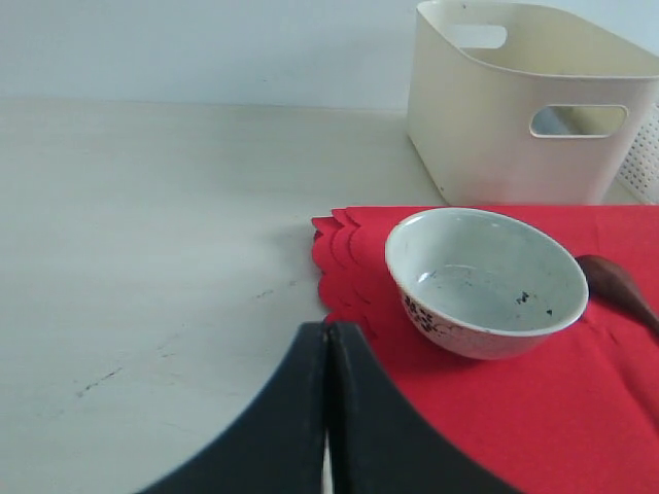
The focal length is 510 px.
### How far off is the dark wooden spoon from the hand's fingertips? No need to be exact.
Approx. 31 centimeters.

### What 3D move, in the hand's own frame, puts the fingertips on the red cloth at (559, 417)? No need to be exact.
13 centimeters to the right, 13 centimeters down and 13 centimeters forward.

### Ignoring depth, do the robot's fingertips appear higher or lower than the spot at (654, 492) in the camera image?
Higher.

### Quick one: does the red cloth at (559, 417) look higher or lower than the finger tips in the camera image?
Lower.

